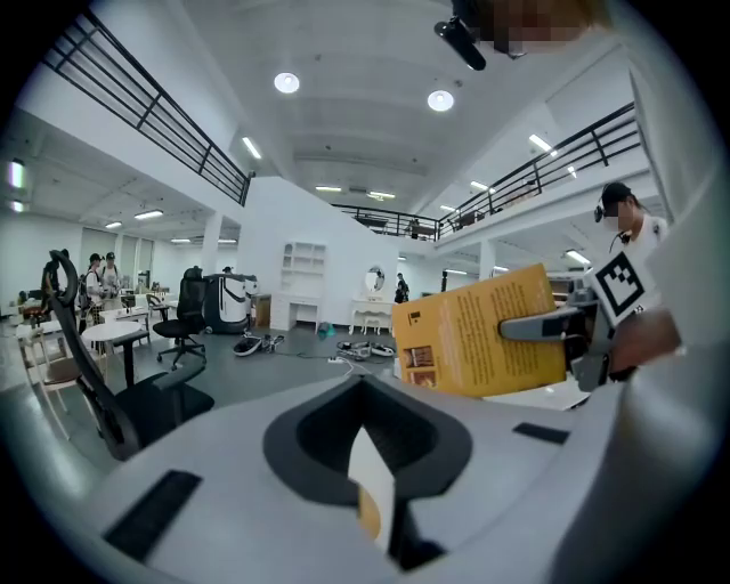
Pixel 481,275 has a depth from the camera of 3.37 meters.
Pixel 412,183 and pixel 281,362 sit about 8.14 meters from each other.
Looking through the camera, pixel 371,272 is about 4.09 meters away.
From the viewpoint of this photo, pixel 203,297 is 1.79 meters away.
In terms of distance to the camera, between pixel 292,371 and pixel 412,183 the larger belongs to pixel 412,183.
